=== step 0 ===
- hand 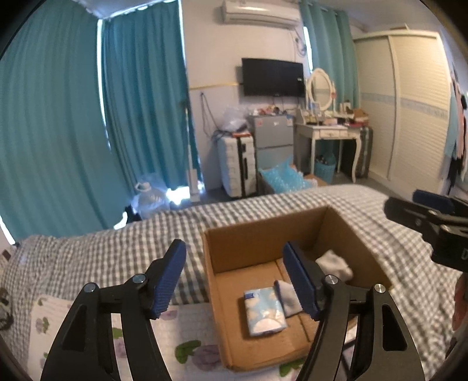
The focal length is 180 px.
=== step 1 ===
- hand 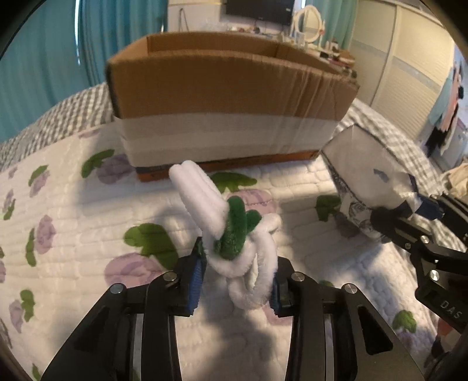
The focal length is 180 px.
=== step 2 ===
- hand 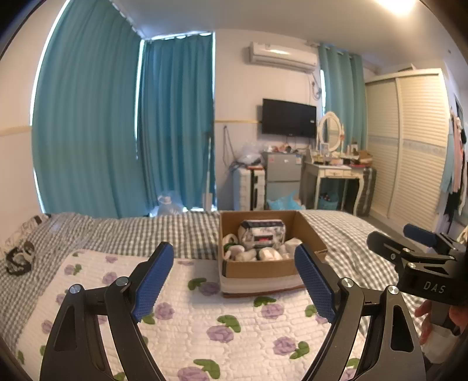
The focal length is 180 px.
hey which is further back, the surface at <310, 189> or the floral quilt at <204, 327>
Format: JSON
{"answer": "surface at <310, 189>"}
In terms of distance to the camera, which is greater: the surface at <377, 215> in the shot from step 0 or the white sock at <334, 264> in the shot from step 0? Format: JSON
{"answer": "surface at <377, 215> in the shot from step 0"}
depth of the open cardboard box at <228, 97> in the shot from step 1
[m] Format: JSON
{"answer_m": 0.104}
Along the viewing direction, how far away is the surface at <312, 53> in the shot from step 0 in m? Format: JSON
{"answer_m": 1.464}
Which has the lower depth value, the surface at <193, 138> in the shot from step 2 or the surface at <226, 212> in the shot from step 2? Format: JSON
{"answer": "surface at <226, 212> in the shot from step 2"}
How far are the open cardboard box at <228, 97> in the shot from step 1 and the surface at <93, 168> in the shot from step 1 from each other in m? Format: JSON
{"answer_m": 0.162}
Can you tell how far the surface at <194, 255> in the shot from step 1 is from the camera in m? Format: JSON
{"answer_m": 0.093}
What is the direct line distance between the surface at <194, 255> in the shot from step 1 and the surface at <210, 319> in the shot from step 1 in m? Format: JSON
{"answer_m": 0.049}
